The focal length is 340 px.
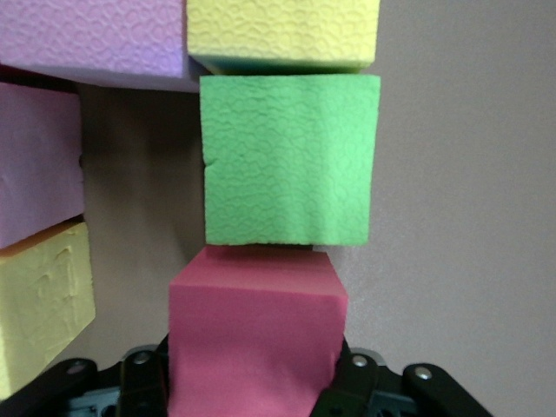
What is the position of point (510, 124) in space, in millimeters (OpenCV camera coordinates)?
(115, -44, 168)

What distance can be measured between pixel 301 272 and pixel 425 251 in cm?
8.8

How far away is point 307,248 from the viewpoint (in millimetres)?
179

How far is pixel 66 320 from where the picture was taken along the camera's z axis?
6.67 inches

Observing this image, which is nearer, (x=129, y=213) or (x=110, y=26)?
(x=110, y=26)

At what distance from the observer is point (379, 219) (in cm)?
18.0

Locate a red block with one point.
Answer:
[254, 334]

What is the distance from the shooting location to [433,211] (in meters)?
0.18

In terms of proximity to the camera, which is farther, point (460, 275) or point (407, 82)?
point (460, 275)

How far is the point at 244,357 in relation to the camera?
4.42 inches

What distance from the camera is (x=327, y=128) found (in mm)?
113

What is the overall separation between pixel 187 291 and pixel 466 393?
89 mm

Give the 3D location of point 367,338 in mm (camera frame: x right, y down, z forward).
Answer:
(50, 74, 196)

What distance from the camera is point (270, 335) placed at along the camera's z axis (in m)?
0.11

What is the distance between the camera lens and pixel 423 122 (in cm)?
16.8

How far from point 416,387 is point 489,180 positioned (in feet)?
0.40

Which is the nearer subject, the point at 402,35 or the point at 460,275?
the point at 402,35

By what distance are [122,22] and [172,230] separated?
0.10 metres
